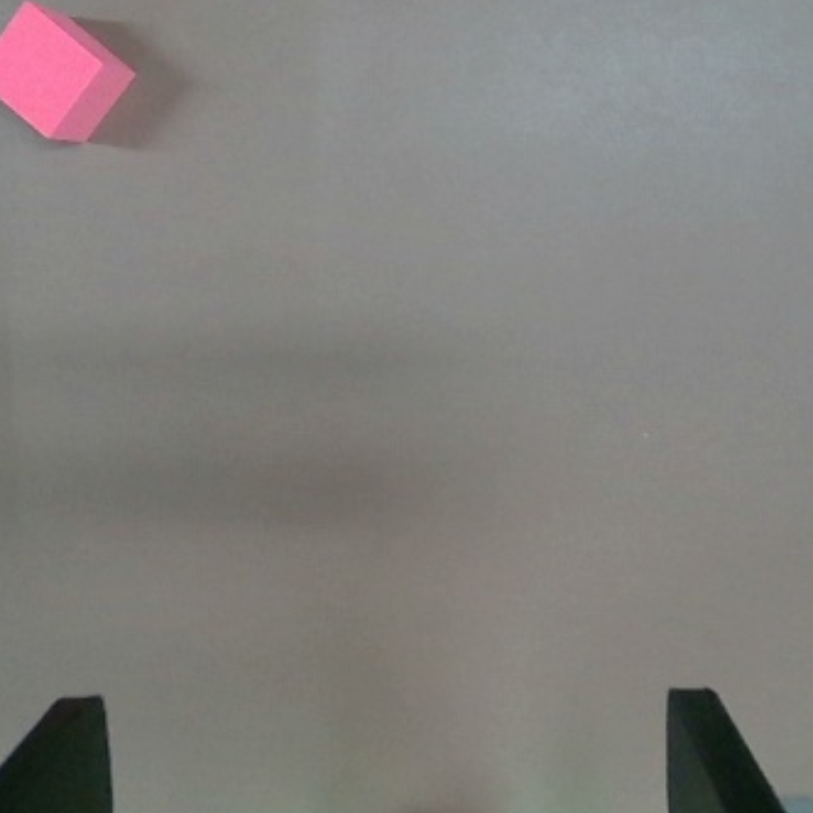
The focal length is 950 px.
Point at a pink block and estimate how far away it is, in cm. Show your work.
Pixel: (50, 72)
Opposite edges: (22, 115), (84, 33)
Span in the image = √((84 - 22)² + (115 - 33)²) = 103 px
Real span ≈ 6.4 cm
Depth = focal length × real span / span in the image = 950 × 6.4 / 103 = 59.0 cm
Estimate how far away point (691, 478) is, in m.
0.689
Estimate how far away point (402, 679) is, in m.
0.724
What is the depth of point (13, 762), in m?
0.134
